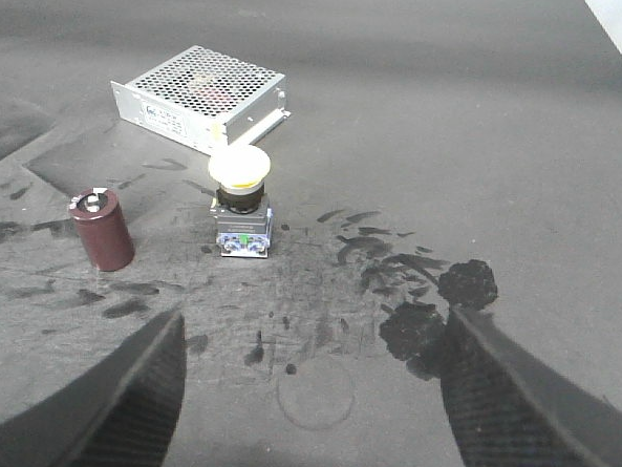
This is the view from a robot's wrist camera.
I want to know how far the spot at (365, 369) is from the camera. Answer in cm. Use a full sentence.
Measured from the camera, the spot at (365, 369) is 31.1 cm away.

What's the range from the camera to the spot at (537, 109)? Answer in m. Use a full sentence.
From where the picture was taken, the spot at (537, 109) is about 0.522 m away.

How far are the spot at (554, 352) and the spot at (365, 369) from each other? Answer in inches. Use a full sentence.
The distance from the spot at (554, 352) to the spot at (365, 369) is 4.7 in.

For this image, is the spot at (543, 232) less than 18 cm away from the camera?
No

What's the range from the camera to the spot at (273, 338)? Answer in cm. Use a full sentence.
The spot at (273, 338) lies at roughly 32.4 cm from the camera.

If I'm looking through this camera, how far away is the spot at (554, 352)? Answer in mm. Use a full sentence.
The z-distance from the camera to the spot at (554, 352) is 324 mm.

